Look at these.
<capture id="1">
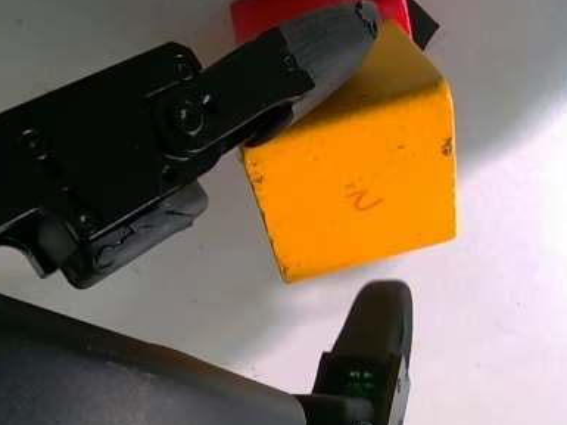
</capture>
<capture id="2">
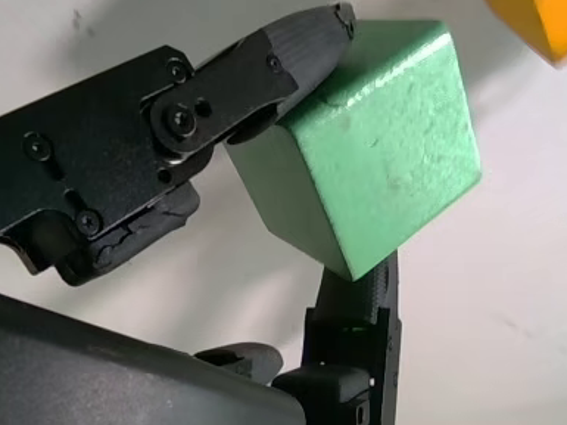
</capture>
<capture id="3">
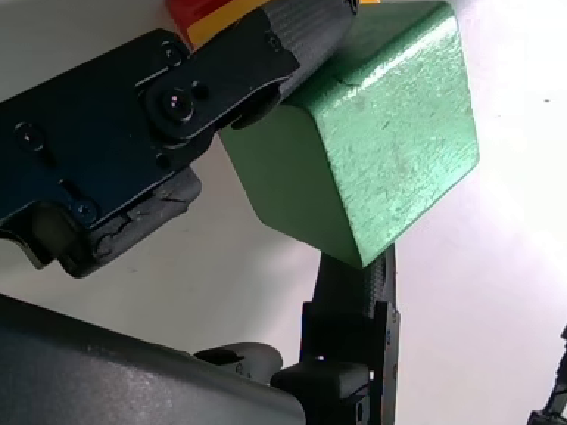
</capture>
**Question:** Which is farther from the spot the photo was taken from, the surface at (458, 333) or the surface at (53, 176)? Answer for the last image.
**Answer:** The surface at (458, 333).

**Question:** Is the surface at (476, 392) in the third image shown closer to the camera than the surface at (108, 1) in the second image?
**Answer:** No.

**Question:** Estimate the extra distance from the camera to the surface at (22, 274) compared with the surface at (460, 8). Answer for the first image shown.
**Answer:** 1.4 in.

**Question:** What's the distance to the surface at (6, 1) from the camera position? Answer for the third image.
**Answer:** 8.7 in.

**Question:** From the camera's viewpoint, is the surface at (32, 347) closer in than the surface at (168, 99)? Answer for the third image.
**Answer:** Yes.

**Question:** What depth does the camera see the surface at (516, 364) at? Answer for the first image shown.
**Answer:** 14.2 in.

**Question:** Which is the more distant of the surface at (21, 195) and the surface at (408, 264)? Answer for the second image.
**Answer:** The surface at (408, 264).

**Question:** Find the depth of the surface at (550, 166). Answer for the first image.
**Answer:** 10.8 in.

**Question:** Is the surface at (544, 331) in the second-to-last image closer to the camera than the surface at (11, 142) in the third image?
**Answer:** No.

